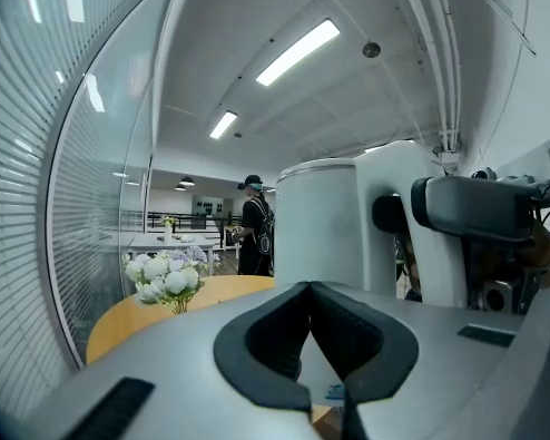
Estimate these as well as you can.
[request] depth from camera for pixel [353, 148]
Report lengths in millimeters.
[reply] 4342 millimeters
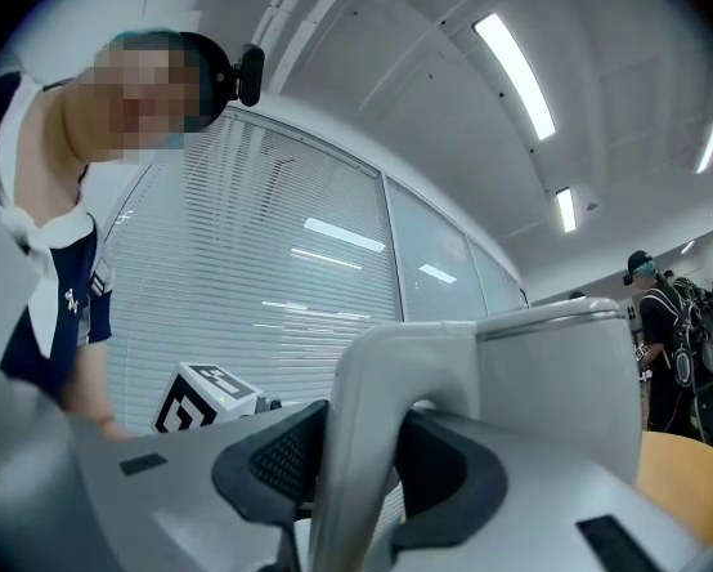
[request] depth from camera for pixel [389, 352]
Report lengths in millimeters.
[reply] 72 millimeters
